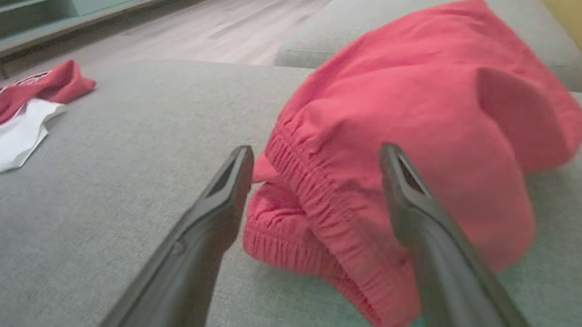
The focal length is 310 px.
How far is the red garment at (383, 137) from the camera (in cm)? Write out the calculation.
True size ≈ 12.1 cm
Edges: (299, 88), (534, 225)
Apparent size = √((534 - 299)² + (225 - 88)²) = 272 px
Distance from the camera = focal length × true size / apparent size = 310 × 12.1 / 272 = 13.8 cm
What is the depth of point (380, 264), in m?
0.126
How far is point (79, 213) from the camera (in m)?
0.223
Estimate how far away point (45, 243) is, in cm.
20.5
